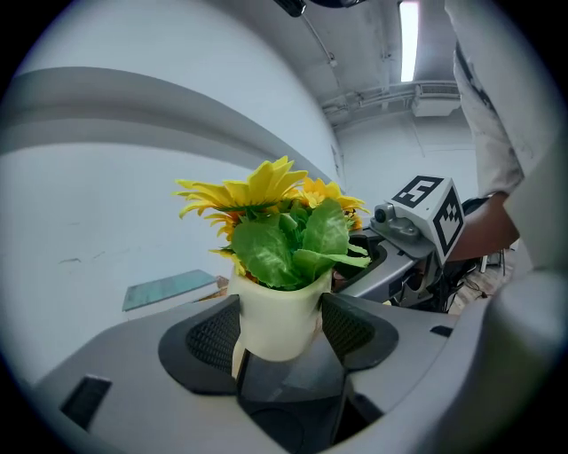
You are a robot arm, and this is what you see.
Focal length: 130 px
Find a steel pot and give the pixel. I don't see any steel pot in this image.
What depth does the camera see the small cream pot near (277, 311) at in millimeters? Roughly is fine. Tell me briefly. Somewhere near 77 millimetres.
